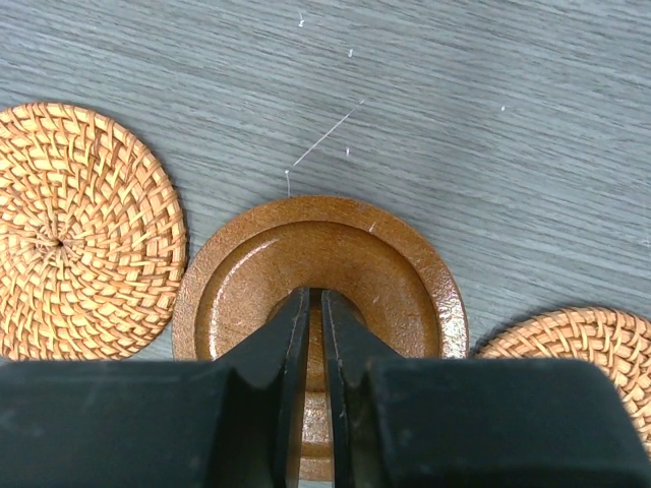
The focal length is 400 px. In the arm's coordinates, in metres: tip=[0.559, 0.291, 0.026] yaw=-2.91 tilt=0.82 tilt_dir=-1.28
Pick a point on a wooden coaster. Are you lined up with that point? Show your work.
Wooden coaster: pixel (342, 244)
Where the gripper would land if lowered straight down: (314, 296)
Gap right in the picture: about 0.010 m
Gap up in the picture: about 0.019 m
Picture right, in the arm's axes = (cos(yaw), sin(yaw)) = (cos(-2.91), sin(-2.91)) = (-0.973, -0.230)
Picture up, in the arm's axes = (-sin(yaw), cos(yaw)) = (0.230, -0.973)
Move = gap right * picture right + gap up * picture up = 0.010 * (-0.973, -0.230) + 0.019 * (0.230, -0.973) = (-0.005, -0.021) m
Target = tip + move = (0.559, 0.291) + (-0.005, -0.021) = (0.554, 0.270) m
Length of the move = sqrt((-0.005)^2 + (-0.021)^2) = 0.022 m
Lined up (within 0.02 m)? 0.022 >= 0.02, so no
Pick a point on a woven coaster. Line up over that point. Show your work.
Woven coaster: pixel (94, 231)
Where the gripper would land if lowered straight down: (314, 296)
Gap right in the picture: about -0.087 m
Gap up in the picture: about 0.025 m
Picture right, in the arm's axes = (cos(yaw), sin(yaw)) = (cos(-2.91), sin(-2.91)) = (-0.973, -0.230)
Picture up, in the arm's axes = (-sin(yaw), cos(yaw)) = (0.230, -0.973)
Move = gap right * picture right + gap up * picture up = -0.087 * (-0.973, -0.230) + 0.025 * (0.230, -0.973) = (0.090, -0.004) m
Target = tip + move = (0.559, 0.291) + (0.090, -0.004) = (0.649, 0.287) m
Length of the move = sqrt(0.090^2 + (-0.004)^2) = 0.090 m
Lined up before moving (within 0.02 m)? 0.090 >= 0.02, so no
